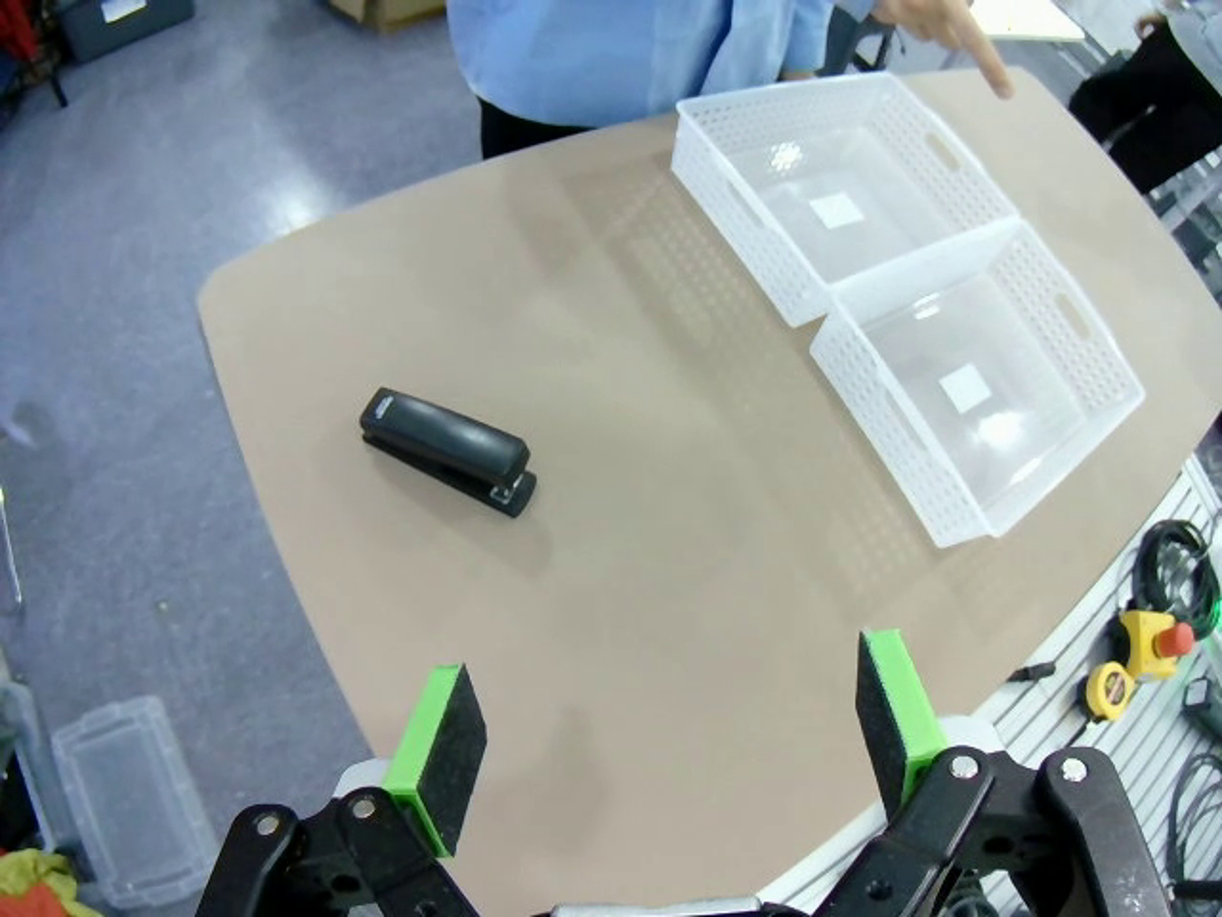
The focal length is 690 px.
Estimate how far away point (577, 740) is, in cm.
41.0
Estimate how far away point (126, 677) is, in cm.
114.2
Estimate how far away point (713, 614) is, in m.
0.46
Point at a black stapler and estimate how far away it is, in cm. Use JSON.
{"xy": [482, 459], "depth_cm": 40.4}
